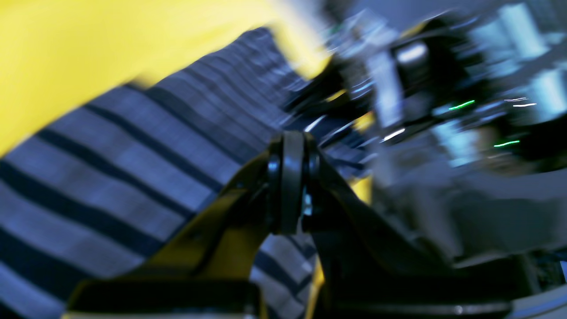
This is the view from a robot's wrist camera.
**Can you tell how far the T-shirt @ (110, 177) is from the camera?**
5.2 in

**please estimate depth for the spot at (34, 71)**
5.4 in

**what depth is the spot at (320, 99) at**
10.7 in

